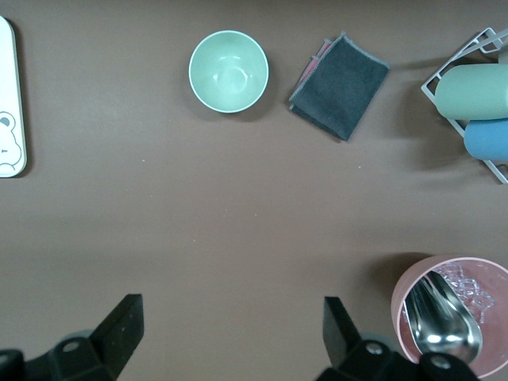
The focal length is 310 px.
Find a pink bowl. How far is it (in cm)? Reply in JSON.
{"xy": [490, 277], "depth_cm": 49.5}
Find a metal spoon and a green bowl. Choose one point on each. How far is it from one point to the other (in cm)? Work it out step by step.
Metal spoon: pixel (443, 325), depth ≈ 48.4 cm
Green bowl: pixel (228, 67), depth ≈ 49.9 cm
Gap across the image ≈ 54.0 cm
Depth gap = 49.9 - 48.4 = 1.5 cm
Total distance = √(gap across the image² + depth gap²) = √(54.0² + 1.5²) = 54.0 cm
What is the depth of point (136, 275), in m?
0.557
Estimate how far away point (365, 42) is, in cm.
50.4
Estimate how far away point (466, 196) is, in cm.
53.2
